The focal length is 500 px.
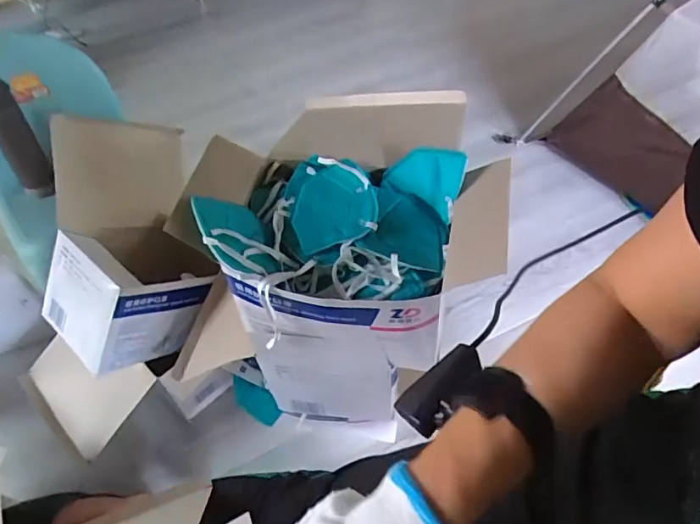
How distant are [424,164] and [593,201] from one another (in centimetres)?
91.8

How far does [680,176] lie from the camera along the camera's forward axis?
46.73 inches

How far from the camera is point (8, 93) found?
0.961 m

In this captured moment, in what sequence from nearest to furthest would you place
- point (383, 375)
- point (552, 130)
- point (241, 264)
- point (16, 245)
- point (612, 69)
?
1. point (241, 264)
2. point (383, 375)
3. point (16, 245)
4. point (612, 69)
5. point (552, 130)

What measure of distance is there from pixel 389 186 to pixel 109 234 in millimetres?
606

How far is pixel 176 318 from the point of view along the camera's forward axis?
35.20 inches

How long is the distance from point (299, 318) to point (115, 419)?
1.651ft

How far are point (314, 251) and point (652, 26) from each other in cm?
116.9

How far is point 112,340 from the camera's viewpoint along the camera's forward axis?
82.9 cm

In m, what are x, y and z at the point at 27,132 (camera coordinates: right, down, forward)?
(-0.640, -0.256, 0.991)

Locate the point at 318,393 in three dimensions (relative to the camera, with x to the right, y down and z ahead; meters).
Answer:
(-0.048, 0.197, 0.746)

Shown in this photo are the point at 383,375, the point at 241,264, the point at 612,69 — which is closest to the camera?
the point at 241,264

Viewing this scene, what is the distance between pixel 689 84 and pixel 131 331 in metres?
1.344

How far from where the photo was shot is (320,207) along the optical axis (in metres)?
0.625

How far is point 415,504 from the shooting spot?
27.6 centimetres

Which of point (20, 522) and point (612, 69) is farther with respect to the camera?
point (612, 69)

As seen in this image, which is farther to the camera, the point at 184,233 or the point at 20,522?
the point at 20,522

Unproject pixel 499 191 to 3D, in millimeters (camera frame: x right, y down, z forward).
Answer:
(192, -91, 642)

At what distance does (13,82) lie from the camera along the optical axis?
0.980m

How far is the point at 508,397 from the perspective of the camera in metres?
0.312

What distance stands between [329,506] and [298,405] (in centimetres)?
49.3

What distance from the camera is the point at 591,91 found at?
56.85 inches

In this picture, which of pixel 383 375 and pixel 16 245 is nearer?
pixel 383 375
